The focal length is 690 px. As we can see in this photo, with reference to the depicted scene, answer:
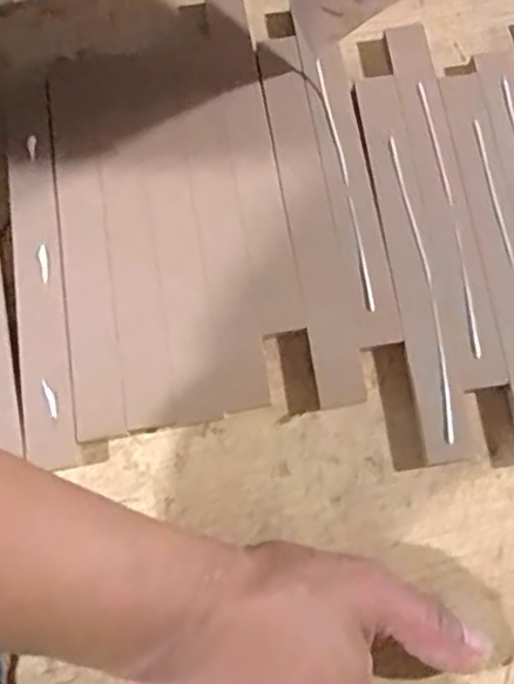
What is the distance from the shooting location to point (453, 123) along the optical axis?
0.315m

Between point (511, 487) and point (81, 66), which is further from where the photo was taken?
point (81, 66)

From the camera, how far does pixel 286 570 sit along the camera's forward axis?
248 mm

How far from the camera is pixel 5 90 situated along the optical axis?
33.3 centimetres

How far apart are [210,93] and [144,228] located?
0.254ft

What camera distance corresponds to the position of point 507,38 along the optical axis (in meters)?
0.334

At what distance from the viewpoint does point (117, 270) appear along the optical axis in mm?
307

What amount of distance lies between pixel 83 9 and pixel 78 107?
61mm

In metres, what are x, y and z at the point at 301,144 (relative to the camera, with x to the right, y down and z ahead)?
(0.021, -0.093, 0.316)

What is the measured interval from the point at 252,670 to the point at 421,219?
19.2 centimetres

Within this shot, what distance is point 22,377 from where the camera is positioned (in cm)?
29.7

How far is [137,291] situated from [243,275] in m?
0.047

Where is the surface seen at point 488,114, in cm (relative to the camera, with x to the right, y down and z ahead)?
(11.2, -11.0, 31.7)

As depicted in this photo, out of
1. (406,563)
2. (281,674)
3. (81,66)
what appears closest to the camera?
(281,674)

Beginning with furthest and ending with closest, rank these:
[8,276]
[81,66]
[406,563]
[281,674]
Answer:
[81,66] > [8,276] > [406,563] > [281,674]

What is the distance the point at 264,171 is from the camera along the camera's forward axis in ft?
1.028

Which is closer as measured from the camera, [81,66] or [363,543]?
[363,543]

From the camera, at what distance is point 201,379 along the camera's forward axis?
29.5 cm

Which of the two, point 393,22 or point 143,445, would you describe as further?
point 393,22

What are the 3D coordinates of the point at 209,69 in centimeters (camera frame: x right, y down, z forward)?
(-2.4, -13.5, 33.1)

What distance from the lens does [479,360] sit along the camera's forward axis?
290mm

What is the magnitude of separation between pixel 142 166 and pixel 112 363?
0.307 feet

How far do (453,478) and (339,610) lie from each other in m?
0.077
